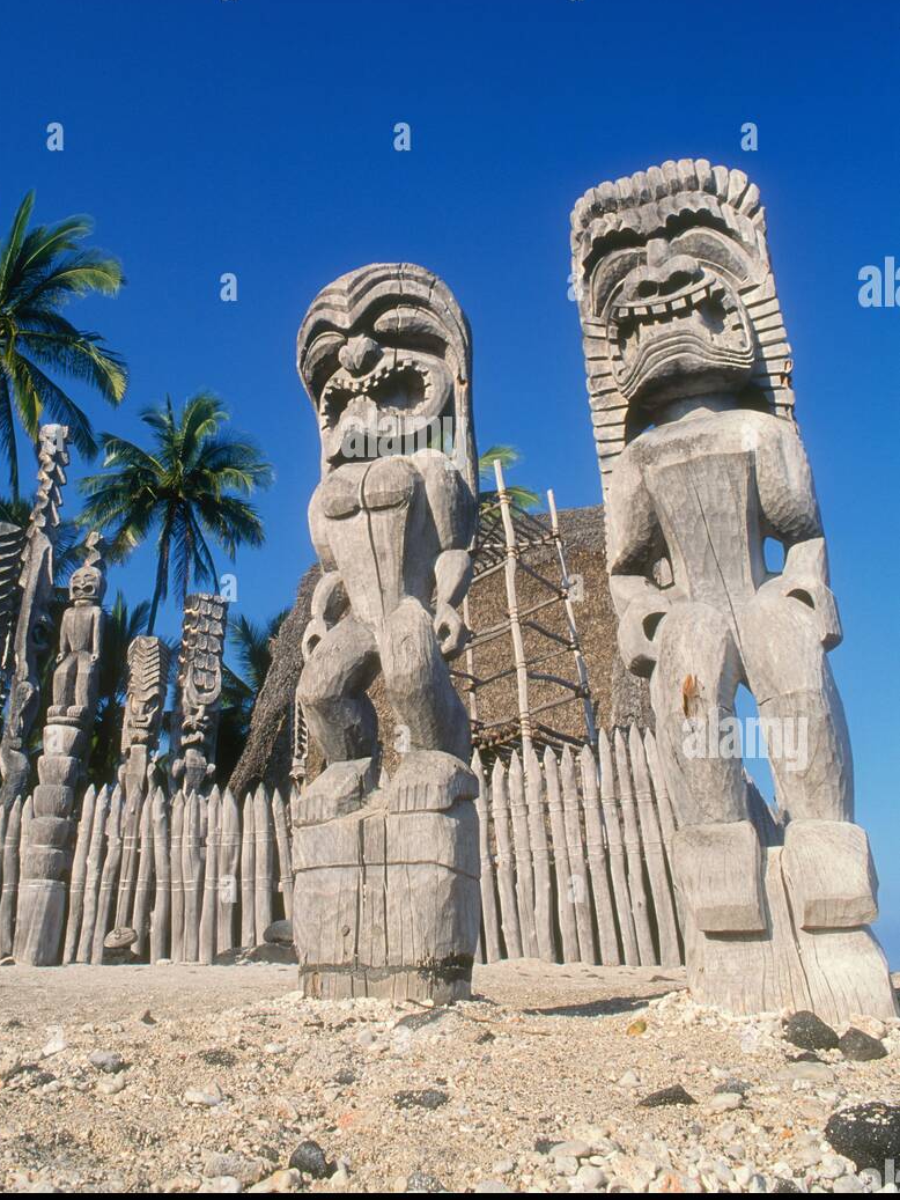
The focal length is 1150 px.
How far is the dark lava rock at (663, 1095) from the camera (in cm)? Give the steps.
Edge pixels: (639, 1104), (695, 1099)
Physical size ≈ 14.7 cm
Size in pixels = √((695 - 639)² + (1104 - 1099)²) = 56 px
Depth = focal length · physical size / size in pixels = 1150 · 14.7 / 56 = 301.9 cm
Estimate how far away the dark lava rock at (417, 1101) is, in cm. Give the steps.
Edge pixels: (393, 1099), (449, 1099)
Physical size ≈ 15.1 cm
Size in pixels = 449 - 393 = 56 px
Depth = focal length · physical size / size in pixels = 1150 · 15.1 / 56 = 310.1 cm
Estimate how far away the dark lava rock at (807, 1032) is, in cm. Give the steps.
Edge pixels: (789, 1015), (836, 1049)
Physical size ≈ 19.4 cm
Size in pixels = √((836 - 789)² + (1049 - 1015)²) = 58 px
Depth = focal length · physical size / size in pixels = 1150 · 19.4 / 58 = 384.7 cm
